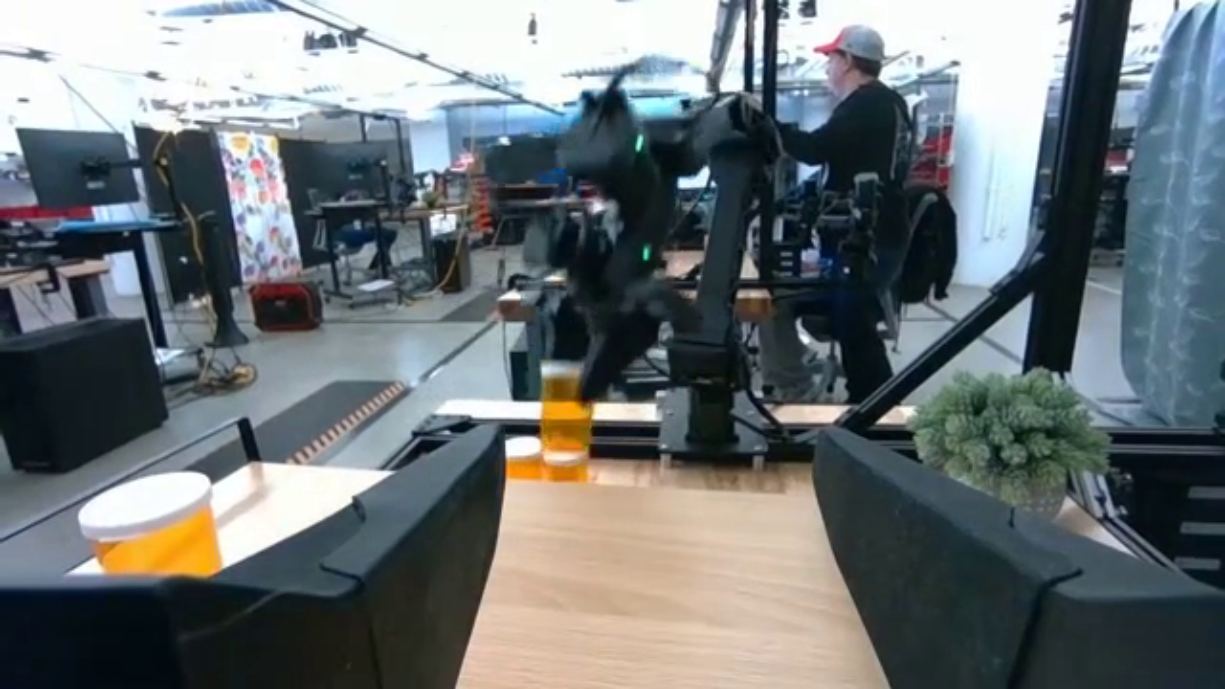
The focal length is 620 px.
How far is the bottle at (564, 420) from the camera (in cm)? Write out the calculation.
Physical size: about 4.8 cm
Edge pixels: (542, 420), (592, 422)
Apparent size = sqrt((592 - 542)^2 + (422 - 420)^2) = 50 px
Depth = focal length * physical size / apparent size = 620 * 4.8 / 50 = 59.5 cm
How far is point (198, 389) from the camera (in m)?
3.48
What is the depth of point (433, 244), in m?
5.28
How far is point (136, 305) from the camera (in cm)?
367.4
